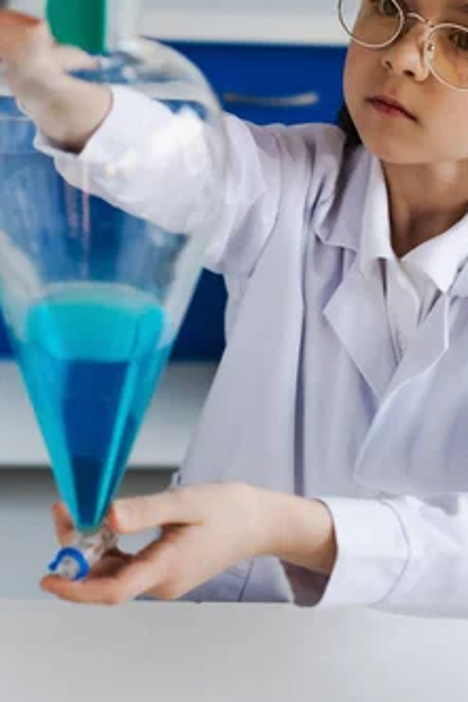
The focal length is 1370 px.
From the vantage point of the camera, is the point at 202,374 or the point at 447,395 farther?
the point at 202,374

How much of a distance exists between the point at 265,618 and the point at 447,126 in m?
0.46

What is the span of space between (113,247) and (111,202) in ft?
0.08

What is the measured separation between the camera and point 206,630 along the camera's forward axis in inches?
46.9

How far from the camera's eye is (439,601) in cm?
112

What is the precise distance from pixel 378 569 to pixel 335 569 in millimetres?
39

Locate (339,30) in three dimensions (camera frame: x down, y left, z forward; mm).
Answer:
(-582, -192, 2465)

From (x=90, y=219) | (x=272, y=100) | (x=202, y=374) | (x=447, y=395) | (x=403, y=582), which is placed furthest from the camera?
(x=202, y=374)

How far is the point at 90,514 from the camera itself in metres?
0.85

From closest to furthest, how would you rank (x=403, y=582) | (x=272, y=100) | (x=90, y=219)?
(x=90, y=219) < (x=403, y=582) < (x=272, y=100)

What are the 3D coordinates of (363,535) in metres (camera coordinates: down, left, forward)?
(0.14, -0.10, 1.06)

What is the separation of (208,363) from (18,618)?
6.37 feet

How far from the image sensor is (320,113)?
2.60 meters

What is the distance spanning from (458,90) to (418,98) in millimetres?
38

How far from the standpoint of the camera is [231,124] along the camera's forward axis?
1389 millimetres

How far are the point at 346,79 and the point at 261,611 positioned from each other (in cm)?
49

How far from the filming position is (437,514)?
1101 mm

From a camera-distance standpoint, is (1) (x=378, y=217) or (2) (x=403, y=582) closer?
(2) (x=403, y=582)

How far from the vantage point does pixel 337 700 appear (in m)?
1.11

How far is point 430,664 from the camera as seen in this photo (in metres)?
1.16

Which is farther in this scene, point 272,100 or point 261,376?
point 272,100

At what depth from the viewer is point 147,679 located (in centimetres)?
113

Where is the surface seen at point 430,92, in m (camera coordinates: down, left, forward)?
(-0.23, -0.17, 1.19)
